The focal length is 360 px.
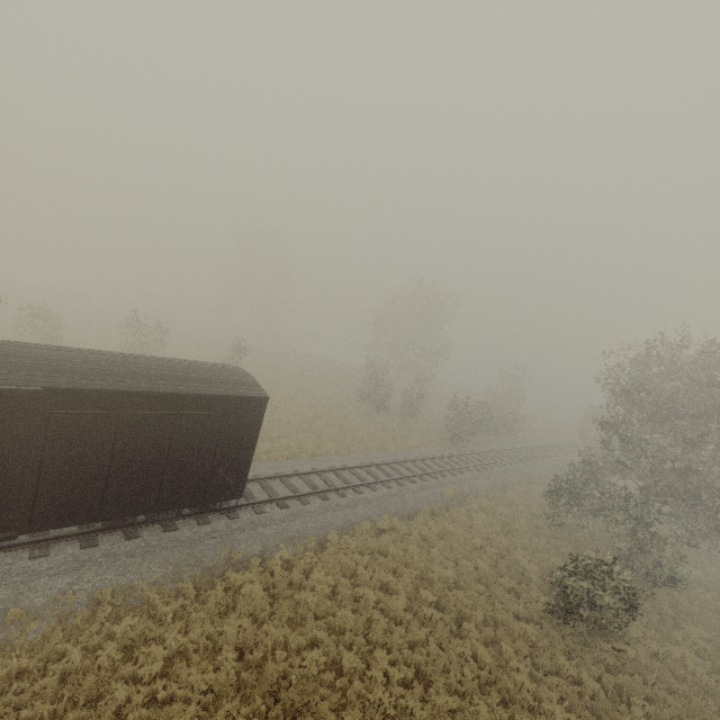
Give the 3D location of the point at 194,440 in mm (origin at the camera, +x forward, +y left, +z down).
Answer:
(10383, 4786, 2320)

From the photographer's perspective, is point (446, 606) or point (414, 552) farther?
point (414, 552)

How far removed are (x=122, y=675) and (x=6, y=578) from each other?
12.2 feet

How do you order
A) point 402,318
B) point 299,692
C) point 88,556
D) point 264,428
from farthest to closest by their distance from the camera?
point 402,318 → point 264,428 → point 88,556 → point 299,692

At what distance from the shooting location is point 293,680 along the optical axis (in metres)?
8.44

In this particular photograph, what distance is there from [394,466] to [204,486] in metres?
12.5

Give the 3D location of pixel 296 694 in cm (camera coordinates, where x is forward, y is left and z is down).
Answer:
(818, 144, 760)

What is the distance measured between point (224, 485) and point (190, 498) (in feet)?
3.36

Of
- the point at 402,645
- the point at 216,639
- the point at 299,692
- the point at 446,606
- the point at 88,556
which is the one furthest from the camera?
the point at 446,606

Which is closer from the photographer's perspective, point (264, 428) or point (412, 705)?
point (412, 705)

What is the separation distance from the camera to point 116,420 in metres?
8.91

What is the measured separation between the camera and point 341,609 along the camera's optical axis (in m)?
10.9

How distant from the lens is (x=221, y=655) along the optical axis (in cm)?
838

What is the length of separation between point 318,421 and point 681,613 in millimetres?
20611

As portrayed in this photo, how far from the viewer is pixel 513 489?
77.2ft

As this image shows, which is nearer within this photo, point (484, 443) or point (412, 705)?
point (412, 705)

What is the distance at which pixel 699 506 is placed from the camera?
1552cm

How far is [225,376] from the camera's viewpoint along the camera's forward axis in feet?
38.2

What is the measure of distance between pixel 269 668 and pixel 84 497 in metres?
6.06

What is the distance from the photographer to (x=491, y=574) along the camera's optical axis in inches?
550
